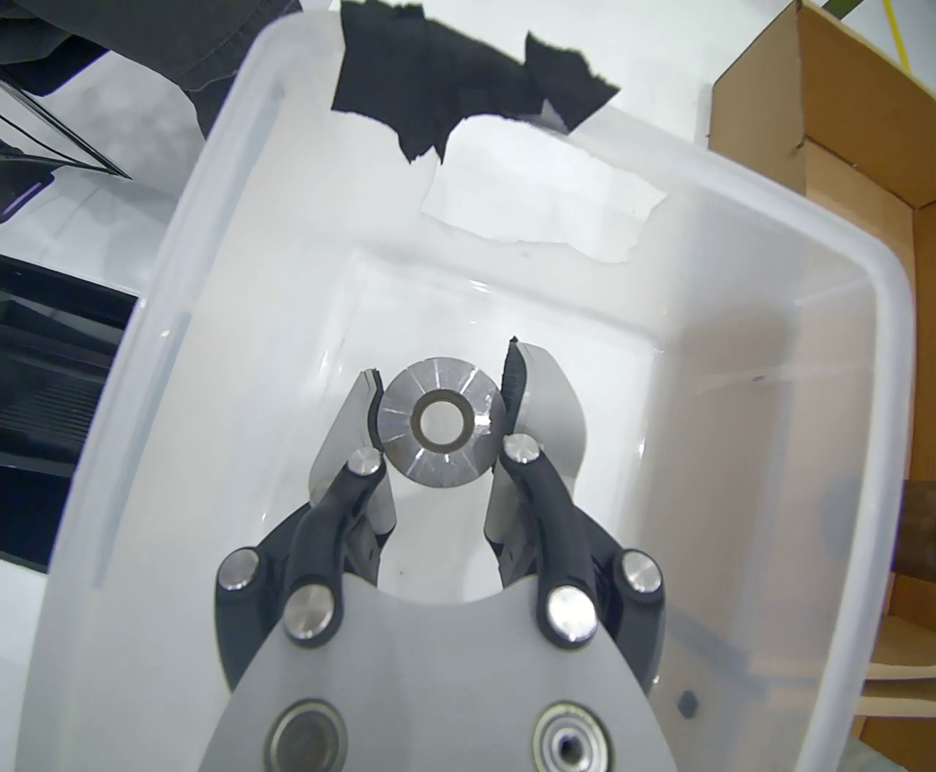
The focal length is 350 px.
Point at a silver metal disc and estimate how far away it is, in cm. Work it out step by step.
Location: (440, 417)
Edge pixels: (422, 483), (459, 359)
Size in the image = sqrt((459 - 422)**2 + (483 - 359)**2) = 129 px
True size ~ 4.0 cm
Distance = focal length * true size / size in the image = 350 * 4.0 / 129 = 10.9 cm
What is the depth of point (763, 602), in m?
0.105
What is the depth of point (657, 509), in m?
0.166
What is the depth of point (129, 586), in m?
0.078
